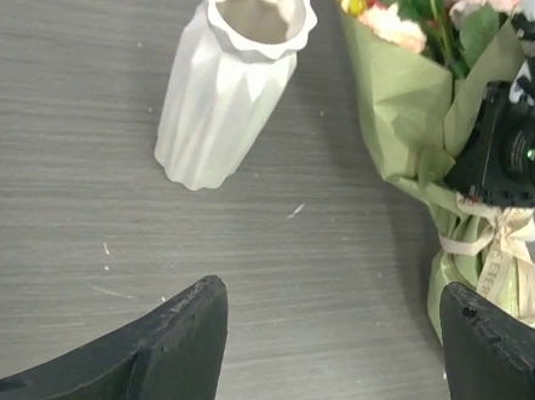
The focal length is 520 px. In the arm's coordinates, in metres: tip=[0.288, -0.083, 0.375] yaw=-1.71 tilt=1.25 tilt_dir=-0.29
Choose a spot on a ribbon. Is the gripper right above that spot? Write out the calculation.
Ribbon: pixel (508, 232)
Where the gripper would land: (169, 372)
Gap right in the image ≈ 0.293 m
Gap up in the image ≈ 0.132 m
Image right, in the arm's axes = (cos(yaw), sin(yaw)) = (cos(-1.71), sin(-1.71)) = (-0.139, -0.990)
Image up, in the arm's axes = (-sin(yaw), cos(yaw)) = (0.990, -0.139)
Move = gap right × image right + gap up × image up = 0.293 × (-0.139, -0.990) + 0.132 × (0.990, -0.139) = (0.090, -0.308) m
Target = tip + move = (0.288, -0.083) + (0.090, -0.308) = (0.378, -0.391) m
Distance to move = √(0.090² + (-0.308)²) = 0.321 m
Lined up (within 0.02 m)? 0.321 ≥ 0.02, so no
